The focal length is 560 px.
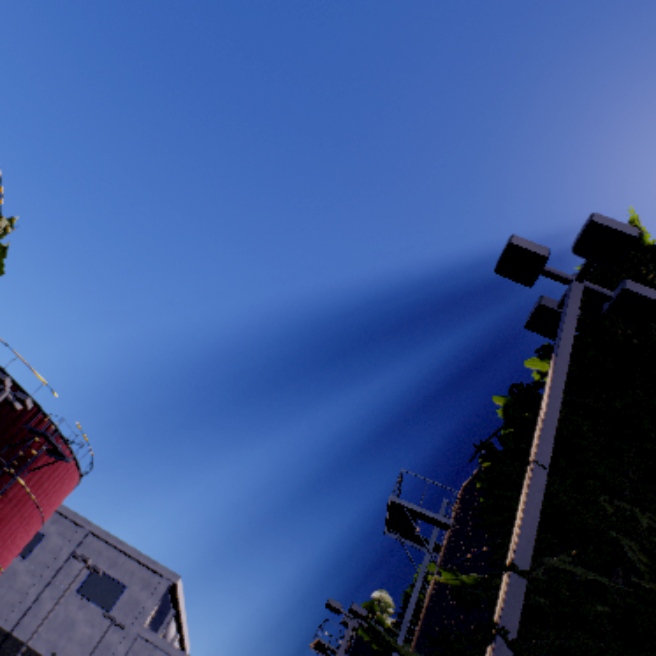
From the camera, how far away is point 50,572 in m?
55.9

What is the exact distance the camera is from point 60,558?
56774mm

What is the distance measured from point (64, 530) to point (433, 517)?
5283 cm

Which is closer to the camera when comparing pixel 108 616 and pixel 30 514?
pixel 30 514

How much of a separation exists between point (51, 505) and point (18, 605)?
27034mm

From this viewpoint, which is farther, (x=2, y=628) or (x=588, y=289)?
(x=2, y=628)

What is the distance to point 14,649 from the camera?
52.2 m

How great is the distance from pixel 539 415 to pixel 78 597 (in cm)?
5949

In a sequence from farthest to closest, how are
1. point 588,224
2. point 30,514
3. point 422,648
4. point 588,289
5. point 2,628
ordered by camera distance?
point 2,628 > point 30,514 > point 422,648 > point 588,289 > point 588,224

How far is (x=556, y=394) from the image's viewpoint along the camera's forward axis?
7.32 m

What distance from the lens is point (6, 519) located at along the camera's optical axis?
30740 mm

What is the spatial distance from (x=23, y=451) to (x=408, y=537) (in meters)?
22.0

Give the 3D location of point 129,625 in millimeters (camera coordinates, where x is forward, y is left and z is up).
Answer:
(54725, 18469, -27173)

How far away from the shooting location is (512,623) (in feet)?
18.2

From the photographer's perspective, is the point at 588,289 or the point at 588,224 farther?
the point at 588,289

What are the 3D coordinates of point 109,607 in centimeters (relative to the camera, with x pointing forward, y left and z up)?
(5547, 2060, -2598)

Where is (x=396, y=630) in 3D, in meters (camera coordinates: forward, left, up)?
(25.70, -2.96, -12.91)

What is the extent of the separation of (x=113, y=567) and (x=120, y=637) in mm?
6271

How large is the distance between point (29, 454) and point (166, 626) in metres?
41.2

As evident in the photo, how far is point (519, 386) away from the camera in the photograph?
957 centimetres

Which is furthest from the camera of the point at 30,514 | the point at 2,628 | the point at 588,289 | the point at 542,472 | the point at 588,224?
the point at 2,628

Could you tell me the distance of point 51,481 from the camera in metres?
33.1

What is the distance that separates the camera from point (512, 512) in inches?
301
